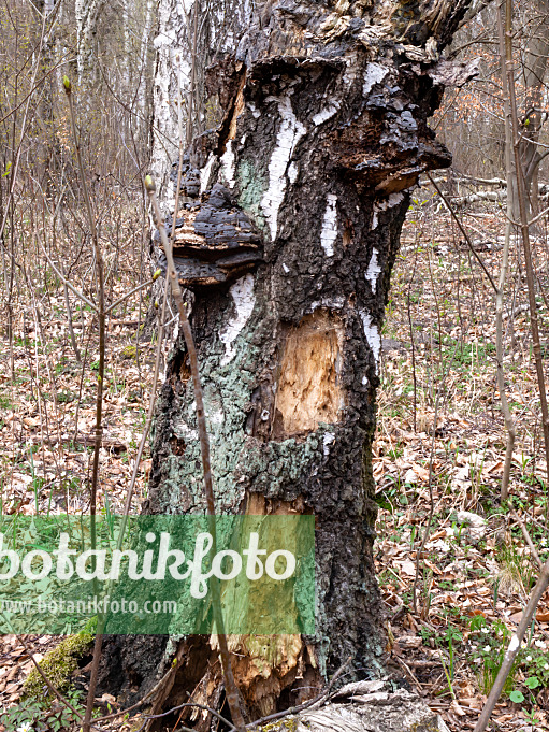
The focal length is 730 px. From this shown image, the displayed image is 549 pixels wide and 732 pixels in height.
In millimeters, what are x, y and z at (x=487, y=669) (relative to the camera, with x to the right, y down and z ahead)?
(711, 1009, 2453)

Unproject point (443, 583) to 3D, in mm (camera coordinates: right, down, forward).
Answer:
(740, 949, 3215)

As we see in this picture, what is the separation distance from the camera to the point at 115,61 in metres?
11.9

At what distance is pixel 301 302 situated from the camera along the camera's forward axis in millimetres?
2231

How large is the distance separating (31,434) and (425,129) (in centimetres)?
308

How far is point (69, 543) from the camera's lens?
3.29m

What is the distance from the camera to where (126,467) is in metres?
3.98

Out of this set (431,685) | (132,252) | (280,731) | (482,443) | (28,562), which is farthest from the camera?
(132,252)

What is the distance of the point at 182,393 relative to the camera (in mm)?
2365

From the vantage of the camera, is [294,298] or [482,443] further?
[482,443]

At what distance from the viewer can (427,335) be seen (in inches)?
244

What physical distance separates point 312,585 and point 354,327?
80 centimetres

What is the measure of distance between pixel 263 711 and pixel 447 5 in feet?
7.31

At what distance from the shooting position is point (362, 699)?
2104 millimetres

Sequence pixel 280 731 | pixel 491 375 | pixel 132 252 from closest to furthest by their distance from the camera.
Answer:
pixel 280 731, pixel 491 375, pixel 132 252

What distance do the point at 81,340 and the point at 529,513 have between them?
353 centimetres

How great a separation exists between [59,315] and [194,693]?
4.61 metres

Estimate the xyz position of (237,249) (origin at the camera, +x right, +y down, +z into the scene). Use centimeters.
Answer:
(-11, -35, 217)

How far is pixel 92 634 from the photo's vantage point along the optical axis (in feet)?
8.51

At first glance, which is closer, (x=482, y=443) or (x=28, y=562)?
(x=28, y=562)

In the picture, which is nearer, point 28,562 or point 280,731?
point 280,731

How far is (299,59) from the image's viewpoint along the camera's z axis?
2.10 meters

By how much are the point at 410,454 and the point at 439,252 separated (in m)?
4.64
